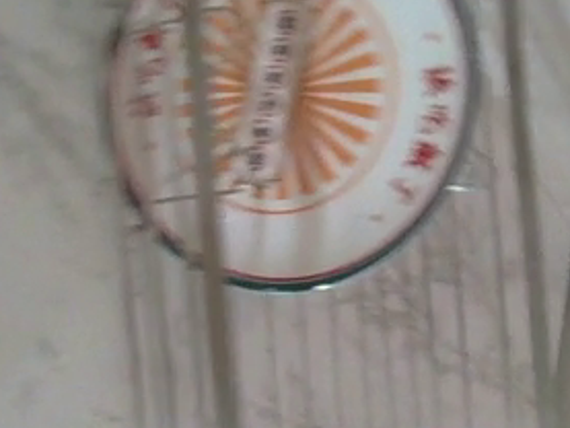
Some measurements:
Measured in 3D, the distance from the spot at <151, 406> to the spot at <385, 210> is 6.6in.
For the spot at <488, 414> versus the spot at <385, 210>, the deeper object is the spot at <488, 414>.
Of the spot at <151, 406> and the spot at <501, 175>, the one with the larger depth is the spot at <501, 175>.
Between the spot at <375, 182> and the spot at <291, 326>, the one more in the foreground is the spot at <375, 182>.
